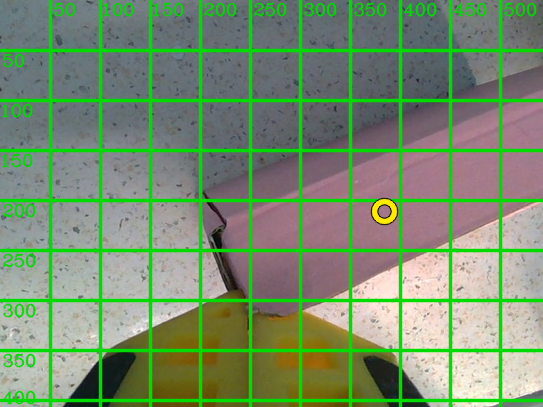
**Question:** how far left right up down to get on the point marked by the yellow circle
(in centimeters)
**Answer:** Right by 3.4 centimeters, up by 2.4 centimeters

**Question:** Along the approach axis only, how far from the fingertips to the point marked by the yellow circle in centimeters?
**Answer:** Approximately 1.2 centimeters

